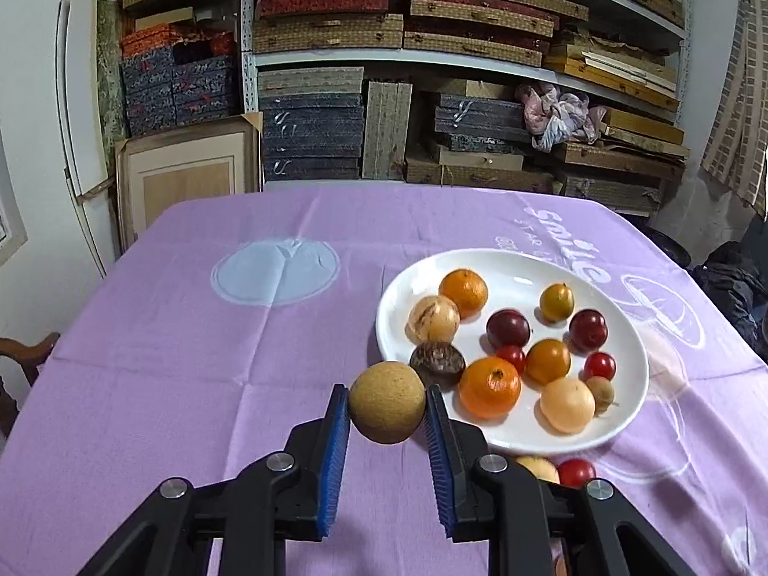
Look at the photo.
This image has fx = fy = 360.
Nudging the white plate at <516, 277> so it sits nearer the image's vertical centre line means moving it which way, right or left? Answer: left
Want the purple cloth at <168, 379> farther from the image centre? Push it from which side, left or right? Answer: right
